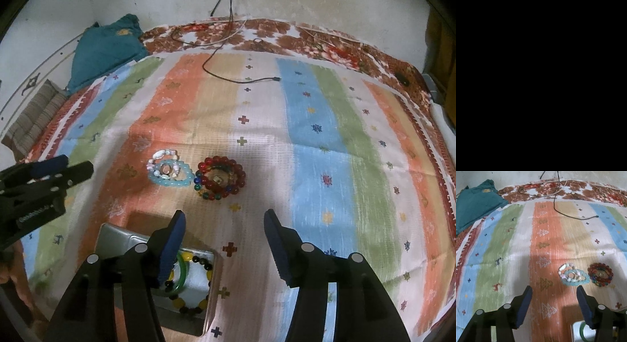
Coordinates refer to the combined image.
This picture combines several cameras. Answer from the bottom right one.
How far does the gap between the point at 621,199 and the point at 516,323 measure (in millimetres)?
984

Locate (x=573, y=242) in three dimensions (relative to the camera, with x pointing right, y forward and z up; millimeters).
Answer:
(105, 312, 46)

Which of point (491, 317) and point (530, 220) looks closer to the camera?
point (491, 317)

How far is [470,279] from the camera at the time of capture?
274mm

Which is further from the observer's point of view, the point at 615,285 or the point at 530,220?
the point at 530,220

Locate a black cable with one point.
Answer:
[570,216]

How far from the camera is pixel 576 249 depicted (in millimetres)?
295

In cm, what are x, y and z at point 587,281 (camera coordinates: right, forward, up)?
(12.0, 23.3, -6.6)

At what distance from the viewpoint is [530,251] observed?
304 millimetres

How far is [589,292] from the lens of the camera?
216mm

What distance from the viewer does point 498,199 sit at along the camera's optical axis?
55.7cm

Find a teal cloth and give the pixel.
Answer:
[475,204]

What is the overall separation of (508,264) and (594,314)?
0.267 metres

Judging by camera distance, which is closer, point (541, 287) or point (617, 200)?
point (541, 287)

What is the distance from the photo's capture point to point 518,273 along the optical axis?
26.6cm

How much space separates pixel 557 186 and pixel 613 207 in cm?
44.6

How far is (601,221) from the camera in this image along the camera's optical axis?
1.237ft

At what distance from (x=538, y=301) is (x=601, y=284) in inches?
6.77

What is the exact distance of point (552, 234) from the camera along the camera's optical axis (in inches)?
13.67
